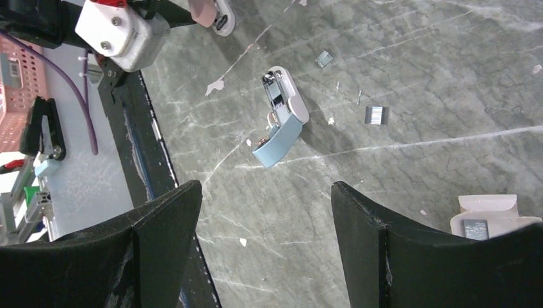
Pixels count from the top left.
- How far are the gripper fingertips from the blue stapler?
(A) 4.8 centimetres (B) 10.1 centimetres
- B
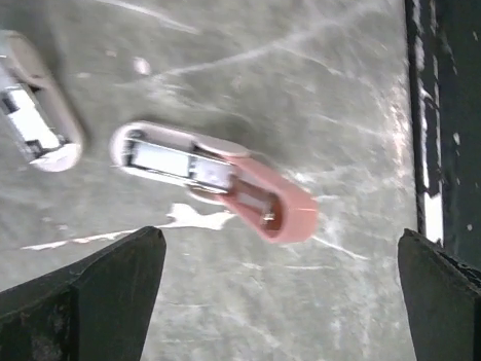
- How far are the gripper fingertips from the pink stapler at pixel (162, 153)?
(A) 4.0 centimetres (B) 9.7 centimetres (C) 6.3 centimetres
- B
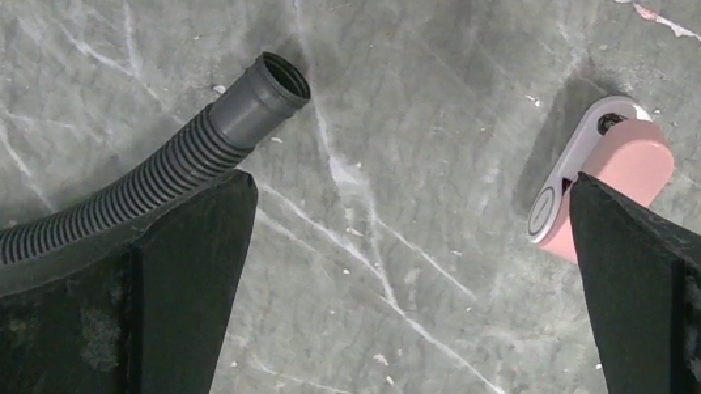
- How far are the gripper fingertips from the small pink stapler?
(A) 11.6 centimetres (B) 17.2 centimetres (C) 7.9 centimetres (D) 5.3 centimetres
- C
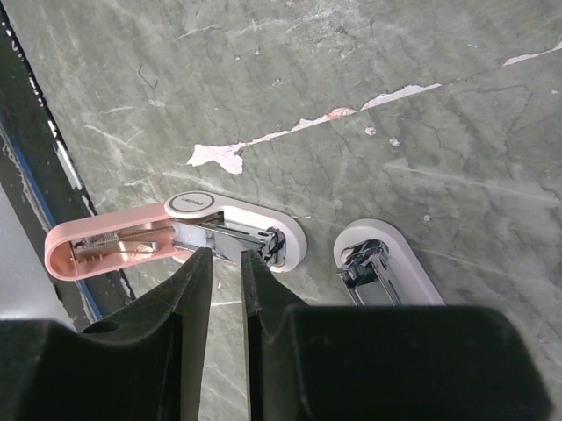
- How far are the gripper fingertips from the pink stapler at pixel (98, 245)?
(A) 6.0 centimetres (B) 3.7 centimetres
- A
